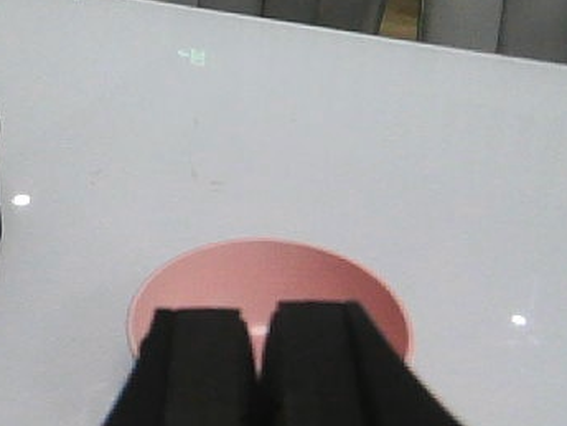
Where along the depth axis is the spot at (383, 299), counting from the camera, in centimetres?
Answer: approx. 41.1cm
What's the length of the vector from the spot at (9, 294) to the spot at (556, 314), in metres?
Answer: approx. 0.327m
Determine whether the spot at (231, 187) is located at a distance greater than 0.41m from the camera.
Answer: yes
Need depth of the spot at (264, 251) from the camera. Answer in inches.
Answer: approx. 17.6in
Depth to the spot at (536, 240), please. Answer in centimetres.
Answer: approx. 57.5cm
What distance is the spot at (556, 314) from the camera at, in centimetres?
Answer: approx. 50.6cm
